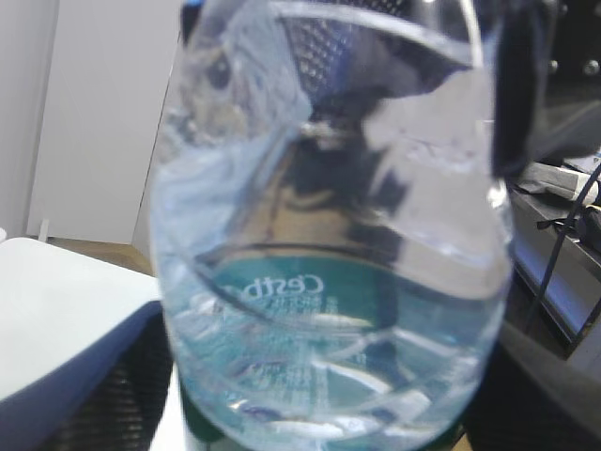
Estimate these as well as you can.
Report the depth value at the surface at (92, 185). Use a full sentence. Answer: Looking through the camera, the surface at (92, 185) is about 72.7 inches away.
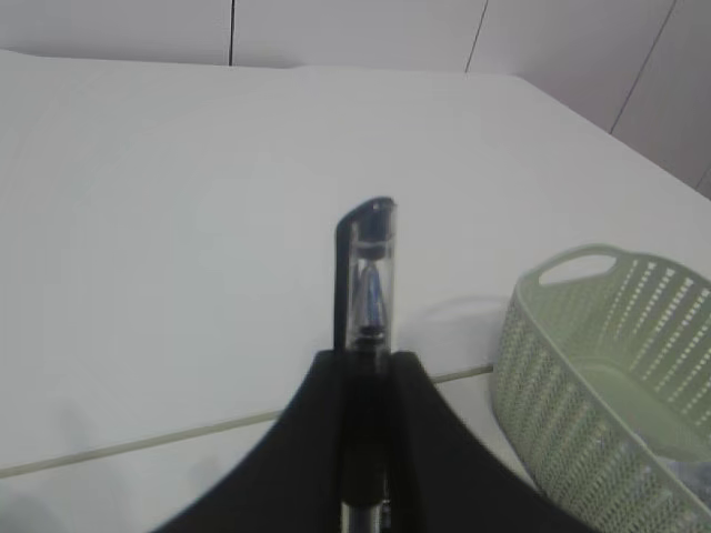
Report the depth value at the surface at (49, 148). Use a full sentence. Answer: Looking through the camera, the surface at (49, 148) is about 19.8 inches away.
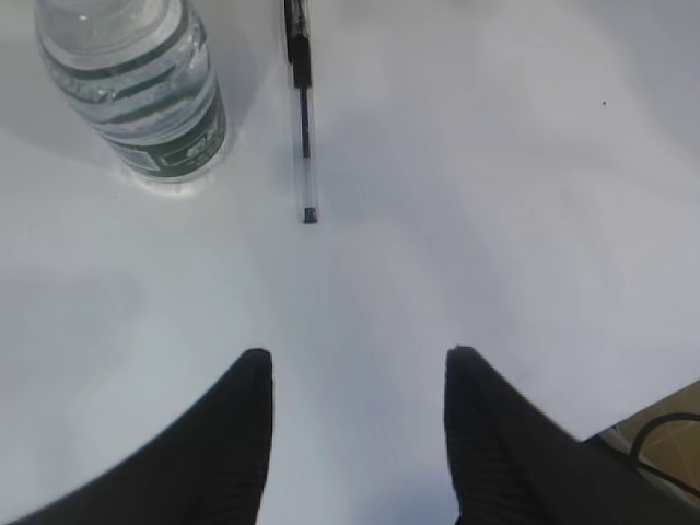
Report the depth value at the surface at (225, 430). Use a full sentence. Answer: Looking through the camera, the surface at (225, 430) is about 3.3 inches away.
